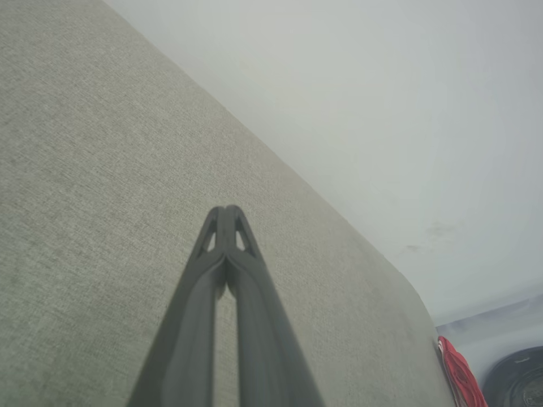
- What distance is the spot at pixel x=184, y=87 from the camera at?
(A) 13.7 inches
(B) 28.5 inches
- (A)
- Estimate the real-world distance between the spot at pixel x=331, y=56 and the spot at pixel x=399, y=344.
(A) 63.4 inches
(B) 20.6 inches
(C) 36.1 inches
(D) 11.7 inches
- (B)
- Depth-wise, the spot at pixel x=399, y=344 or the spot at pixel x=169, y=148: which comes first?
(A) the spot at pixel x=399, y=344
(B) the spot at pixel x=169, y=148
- (B)
